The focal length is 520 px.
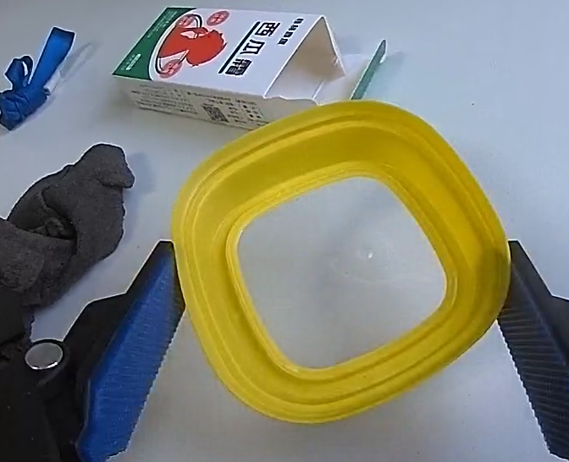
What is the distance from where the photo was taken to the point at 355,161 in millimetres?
135

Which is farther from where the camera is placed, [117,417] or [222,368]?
[222,368]

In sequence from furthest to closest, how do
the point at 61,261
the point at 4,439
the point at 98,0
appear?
the point at 98,0, the point at 61,261, the point at 4,439

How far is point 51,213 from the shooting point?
0.666ft

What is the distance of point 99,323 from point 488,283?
8.1cm

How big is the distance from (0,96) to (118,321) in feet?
0.86

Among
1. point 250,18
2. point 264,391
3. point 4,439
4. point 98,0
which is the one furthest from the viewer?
point 98,0

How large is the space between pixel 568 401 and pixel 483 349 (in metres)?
0.07

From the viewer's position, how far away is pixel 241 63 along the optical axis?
0.20 m

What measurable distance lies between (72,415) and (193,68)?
0.17 m

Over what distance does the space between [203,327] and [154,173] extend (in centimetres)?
12.7

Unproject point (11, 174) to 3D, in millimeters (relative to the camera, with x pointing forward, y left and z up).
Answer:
(273, 159, 26)

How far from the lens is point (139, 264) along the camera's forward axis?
0.20 metres

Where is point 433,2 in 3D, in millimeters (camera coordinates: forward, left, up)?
(225, -71, 108)

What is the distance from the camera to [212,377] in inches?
6.51

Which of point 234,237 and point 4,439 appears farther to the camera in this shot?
point 234,237

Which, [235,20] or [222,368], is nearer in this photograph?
[222,368]

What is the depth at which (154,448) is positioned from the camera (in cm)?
15.8

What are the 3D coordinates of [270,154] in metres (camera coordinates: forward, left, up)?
(0.129, 0.004, 0.019)

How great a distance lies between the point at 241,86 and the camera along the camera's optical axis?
0.20 m

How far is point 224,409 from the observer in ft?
0.52

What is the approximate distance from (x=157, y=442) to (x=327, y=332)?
0.221 ft

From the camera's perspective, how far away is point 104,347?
85 mm
